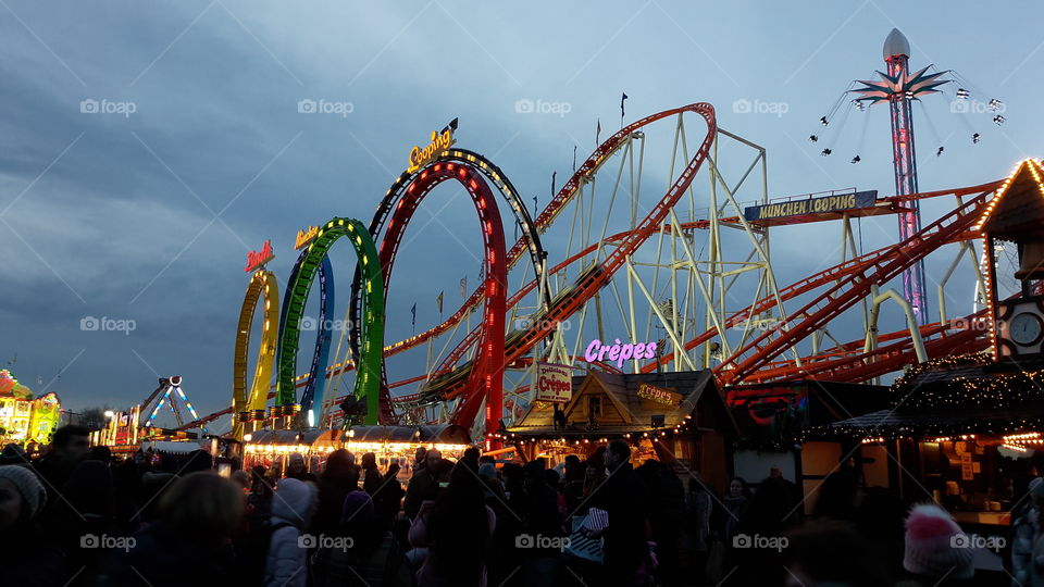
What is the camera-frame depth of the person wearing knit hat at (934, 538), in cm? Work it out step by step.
Edges: (935, 504), (935, 583)
True span across the view ≈ 27.1 cm
Apparent span = 583 - 504 = 79 px
Focal length ≈ 780 px
Depth = focal length * true span / apparent span = 780 * 27.1 / 79 = 267.6 cm
